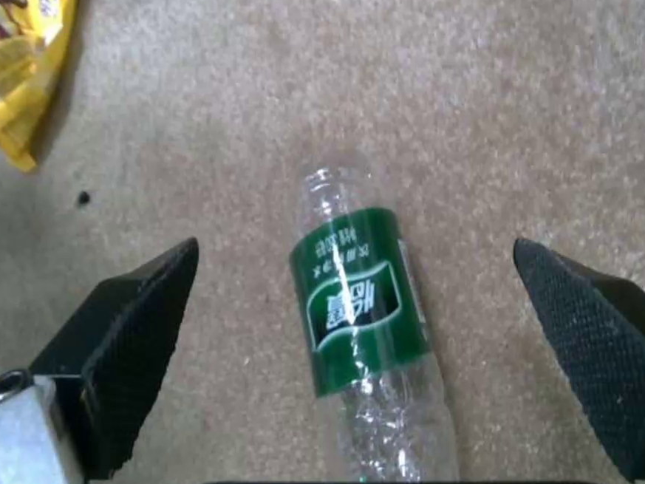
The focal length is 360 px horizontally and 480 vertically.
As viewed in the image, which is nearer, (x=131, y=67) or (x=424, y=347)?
(x=424, y=347)

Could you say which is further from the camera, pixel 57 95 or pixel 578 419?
pixel 57 95

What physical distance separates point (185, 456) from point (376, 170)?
7.26 inches

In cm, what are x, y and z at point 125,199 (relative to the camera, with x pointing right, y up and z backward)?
(-15.9, 2.6, -29.0)

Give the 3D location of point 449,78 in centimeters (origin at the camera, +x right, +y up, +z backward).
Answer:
(8.7, 8.4, -24.5)

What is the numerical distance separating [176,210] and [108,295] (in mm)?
200

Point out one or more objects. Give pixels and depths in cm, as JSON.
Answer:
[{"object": "yellow snack wrapper", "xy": [21, 69], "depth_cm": 30.9}, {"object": "empty green-labelled plastic bottle", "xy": [359, 306], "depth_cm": 16.5}]

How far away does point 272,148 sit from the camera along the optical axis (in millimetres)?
267

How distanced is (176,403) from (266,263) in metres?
0.090

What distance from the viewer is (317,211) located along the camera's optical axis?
0.178 meters

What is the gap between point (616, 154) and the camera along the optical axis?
0.674ft

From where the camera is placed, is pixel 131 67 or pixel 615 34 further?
pixel 131 67

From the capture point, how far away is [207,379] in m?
0.234

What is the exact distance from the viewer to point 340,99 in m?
0.262

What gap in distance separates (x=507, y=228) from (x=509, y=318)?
40mm

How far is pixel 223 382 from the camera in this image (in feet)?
0.757

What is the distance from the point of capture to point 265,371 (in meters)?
0.226

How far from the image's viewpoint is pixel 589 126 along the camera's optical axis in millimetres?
213
